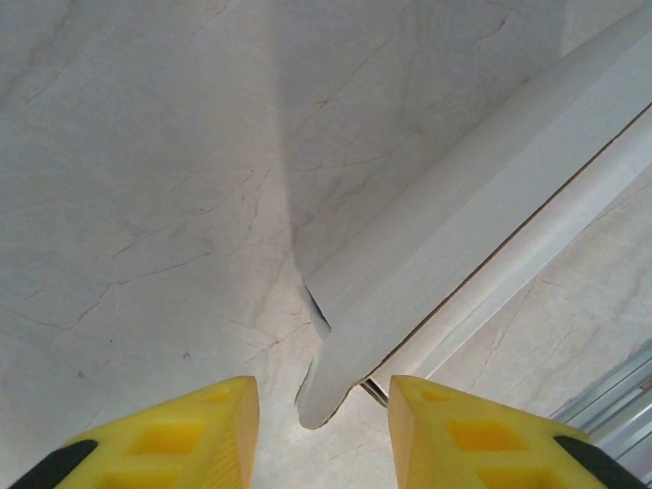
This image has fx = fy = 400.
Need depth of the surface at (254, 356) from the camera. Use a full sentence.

The scene depth at the surface at (254, 356) is 9.5 in.

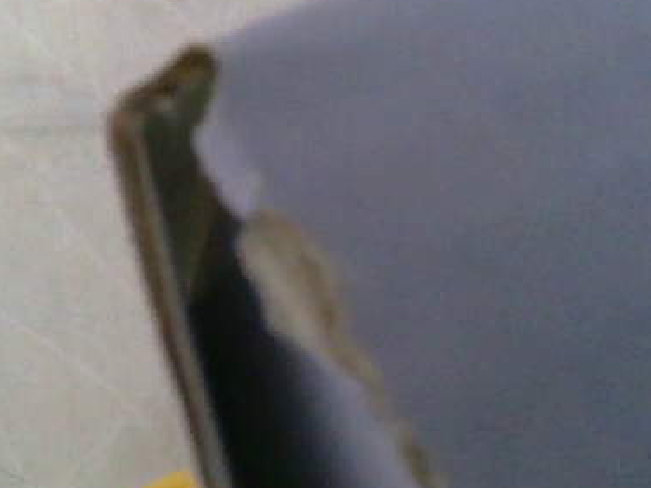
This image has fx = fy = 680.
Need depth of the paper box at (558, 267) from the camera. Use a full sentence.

The scene depth at the paper box at (558, 267) is 6.8 in.

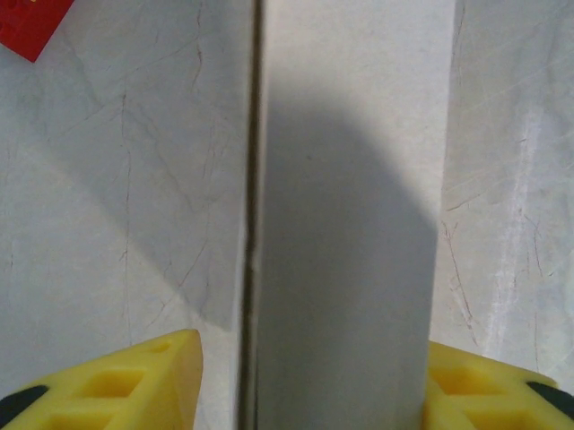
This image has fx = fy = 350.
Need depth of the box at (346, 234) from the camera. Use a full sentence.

The scene depth at the box at (346, 234) is 2.3 in.

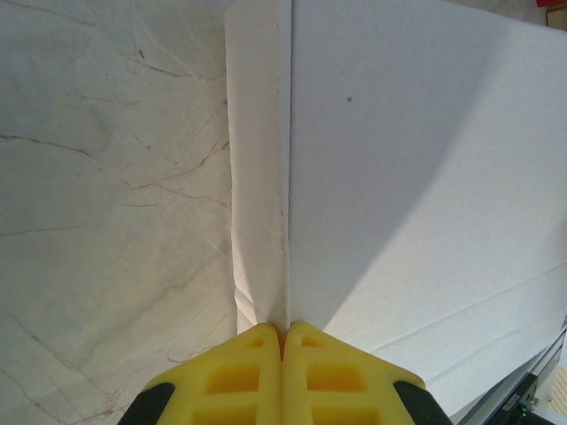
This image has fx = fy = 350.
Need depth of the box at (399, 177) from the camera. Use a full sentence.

The scene depth at the box at (399, 177) is 4.7 in.

